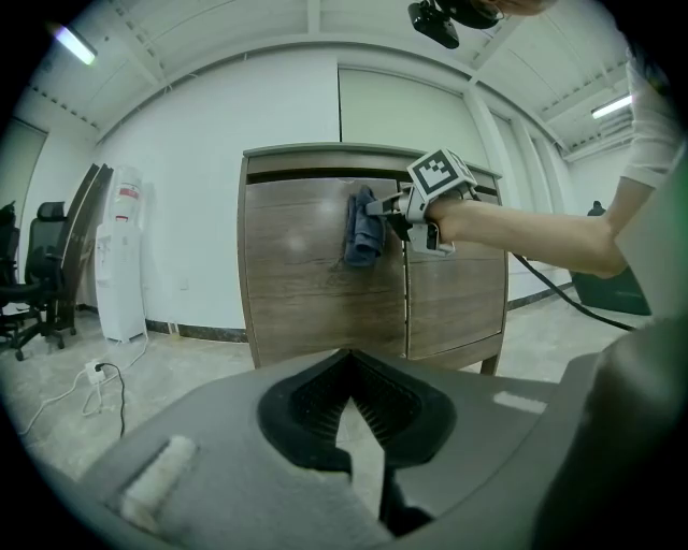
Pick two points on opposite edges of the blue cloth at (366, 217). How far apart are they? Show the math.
Actual size ≈ 16.7 cm
Endpoints: (362, 267), (369, 188)
Apparent size = √((369 - 362)² + (267 - 188)²) = 79 px
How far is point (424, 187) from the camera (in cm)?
20.0
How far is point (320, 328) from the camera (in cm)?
34.8
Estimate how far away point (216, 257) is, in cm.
81.7
